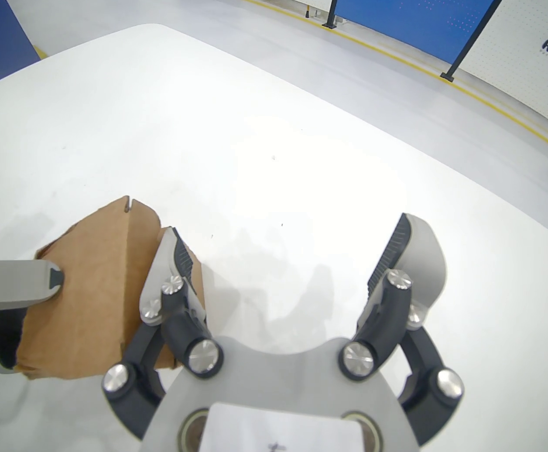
Q: Depth to the spot at pixel column 242, row 247, please.
A) 13 centimetres
B) 23 centimetres
A: B
Q: Estimate depth: the spot at pixel column 372, row 99.
A) 166 centimetres
B) 77 centimetres
C) 359 centimetres
D) 36 centimetres
A: A
Q: How far is the spot at pixel column 84, row 361 from where the picture was taken?
A) 7 centimetres
B) 10 centimetres
C) 14 centimetres
A: B
Q: The spot at pixel column 265, row 14 and the spot at pixel column 272, row 191: which is further from the camera?
A) the spot at pixel column 272, row 191
B) the spot at pixel column 265, row 14
A: B
